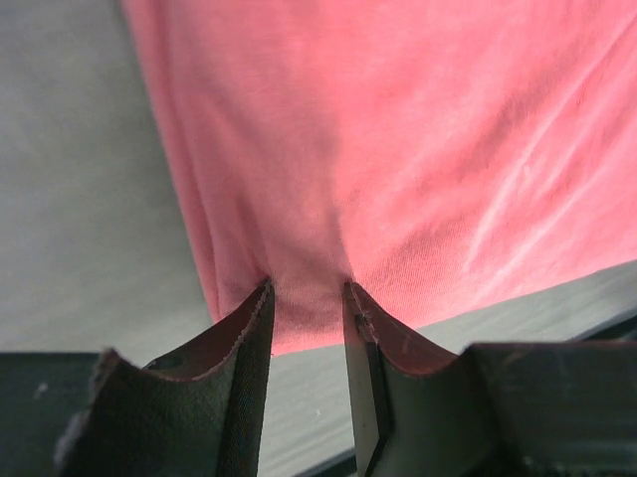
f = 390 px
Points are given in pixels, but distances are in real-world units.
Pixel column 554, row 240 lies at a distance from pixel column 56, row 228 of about 21.3 cm.
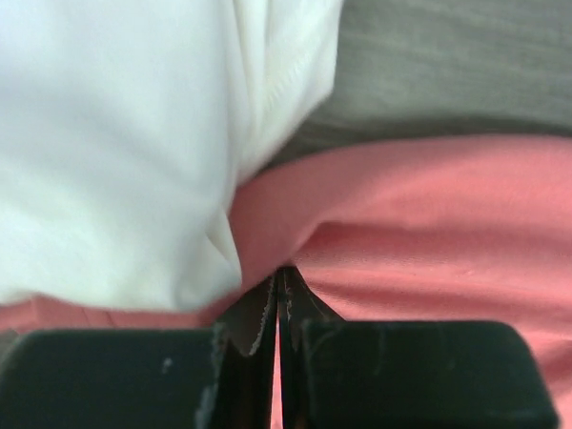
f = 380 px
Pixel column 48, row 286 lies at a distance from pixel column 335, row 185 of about 8.7 cm.
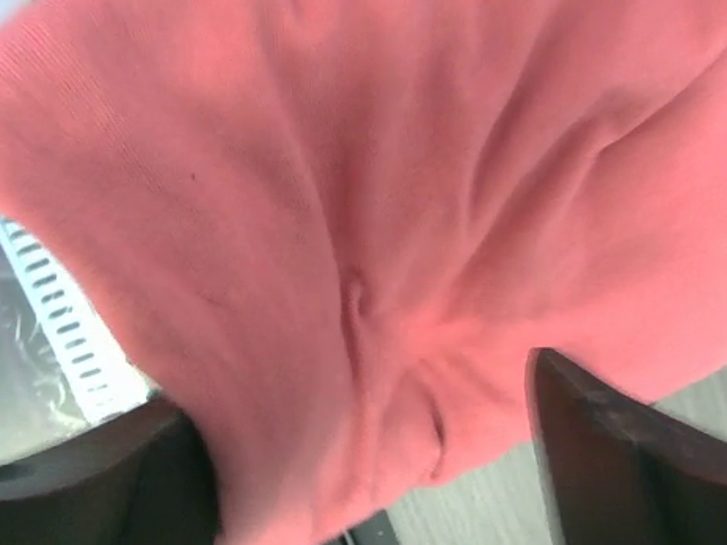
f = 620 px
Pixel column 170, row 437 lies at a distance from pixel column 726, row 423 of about 36.5 cm.
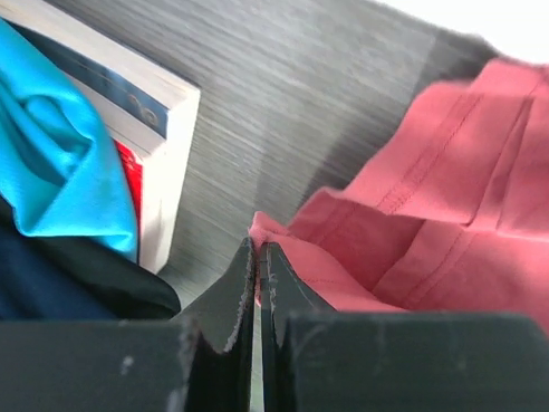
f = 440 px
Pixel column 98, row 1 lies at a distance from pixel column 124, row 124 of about 5.7 cm.
